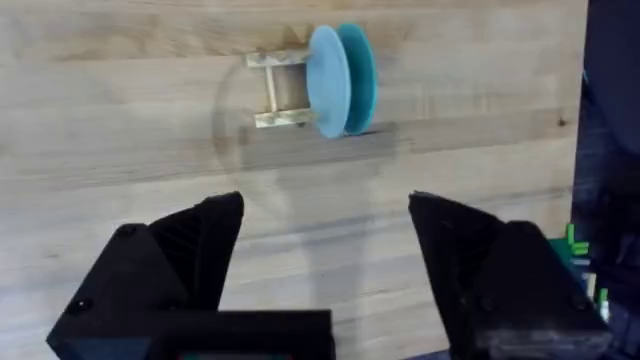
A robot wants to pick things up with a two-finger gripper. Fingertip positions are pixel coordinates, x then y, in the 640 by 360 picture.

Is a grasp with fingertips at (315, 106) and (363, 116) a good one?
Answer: Yes

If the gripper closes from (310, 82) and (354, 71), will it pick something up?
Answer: Yes

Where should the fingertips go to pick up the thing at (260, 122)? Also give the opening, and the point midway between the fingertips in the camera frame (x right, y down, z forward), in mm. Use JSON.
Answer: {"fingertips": [[263, 91], [353, 80]], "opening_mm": 88, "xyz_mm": [-14, -85, 348]}

